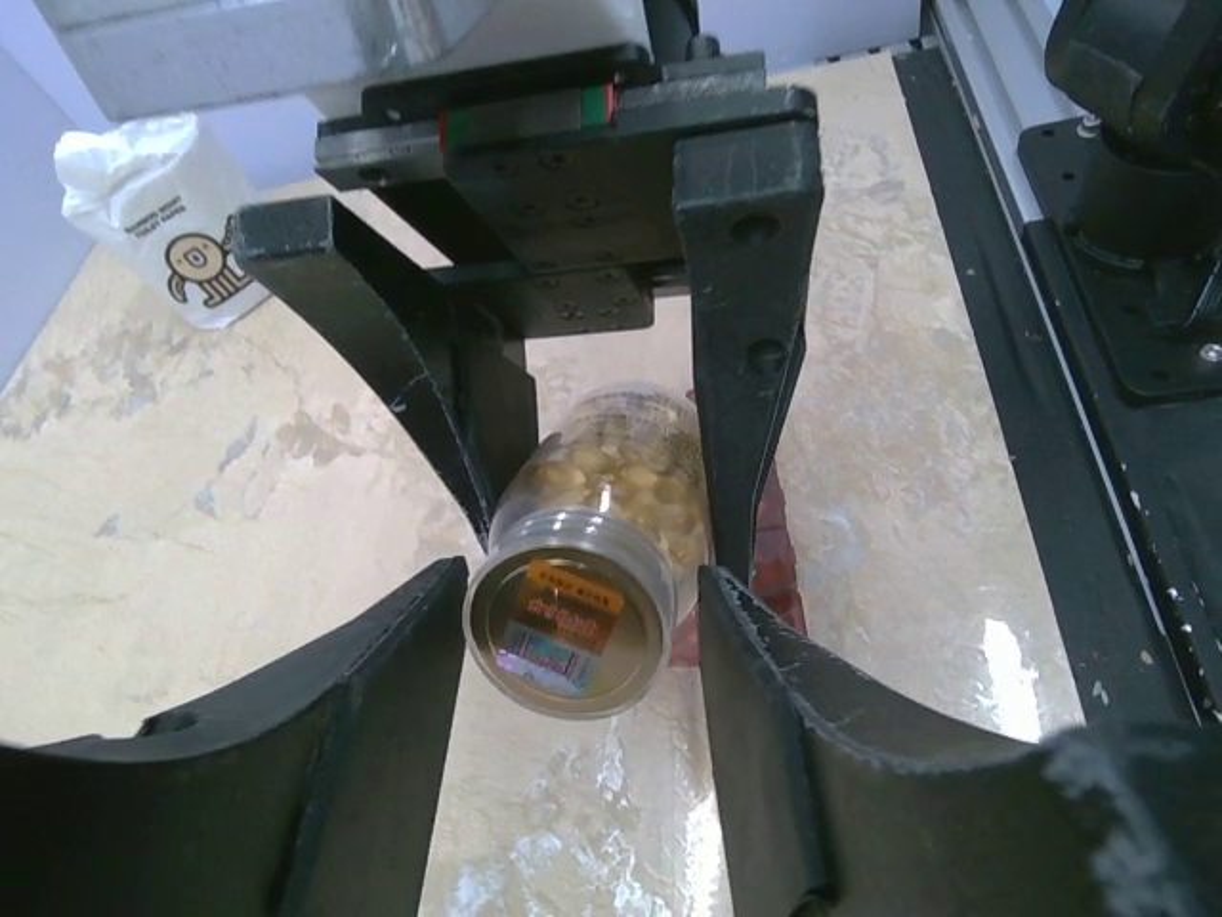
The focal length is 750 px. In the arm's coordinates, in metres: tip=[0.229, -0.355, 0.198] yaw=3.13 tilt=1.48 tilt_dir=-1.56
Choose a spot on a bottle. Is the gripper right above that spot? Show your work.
Bottle: pixel (583, 587)
Going straight down, the gripper lands at: (582, 587)
Error right in the picture: about 0.005 m
Error up in the picture: about -0.006 m
Picture right, in the arm's axes = (cos(yaw), sin(yaw)) = (cos(3.13), sin(3.13)) = (-1.000, 0.012)
Picture up, in the arm's axes = (-sin(yaw), cos(yaw)) = (-0.012, -1.000)
Move = error right * picture right + error up * picture up = 0.005 * (-1.000, 0.012) + (-0.006) * (-0.012, -1.000) = (-0.005, 0.006) m
New position = tip + move = (0.229, -0.355) + (-0.005, 0.006) = (0.224, -0.349) m
Length of the move = sqrt((-0.005)^2 + 0.006^2) = 0.008 m
Lined up (within 0.02 m)? 0.008 < 0.02, so yes
